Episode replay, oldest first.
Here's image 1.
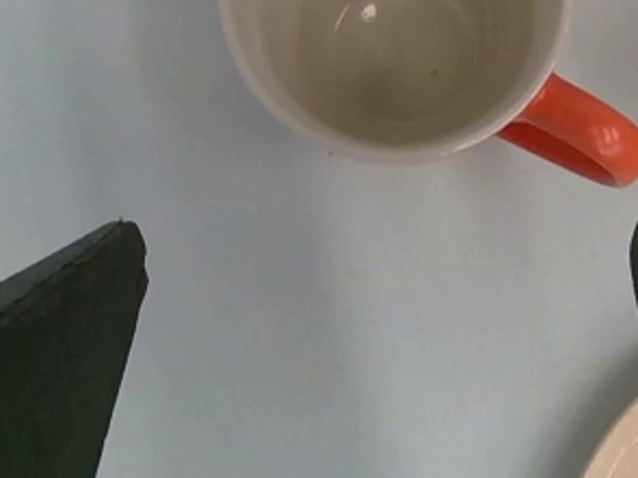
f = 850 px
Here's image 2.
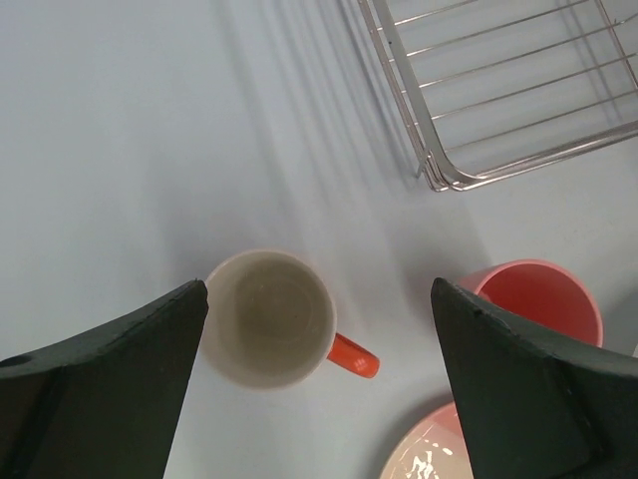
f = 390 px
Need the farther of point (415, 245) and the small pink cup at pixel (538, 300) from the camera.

Point (415, 245)

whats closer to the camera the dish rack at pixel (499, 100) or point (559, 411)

Point (559, 411)

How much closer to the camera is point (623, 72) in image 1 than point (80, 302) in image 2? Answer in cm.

4.2 centimeters

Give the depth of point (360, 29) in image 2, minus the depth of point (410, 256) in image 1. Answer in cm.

5.8 centimeters

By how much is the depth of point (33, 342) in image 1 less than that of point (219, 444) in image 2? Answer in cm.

19.8 centimeters

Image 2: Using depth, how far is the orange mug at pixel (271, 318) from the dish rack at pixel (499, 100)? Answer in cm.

27.3 centimeters

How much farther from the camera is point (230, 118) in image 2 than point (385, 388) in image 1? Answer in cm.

4.6 centimeters

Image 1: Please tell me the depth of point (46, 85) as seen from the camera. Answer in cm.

30.3 centimeters

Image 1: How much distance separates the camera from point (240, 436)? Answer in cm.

30.1 centimeters

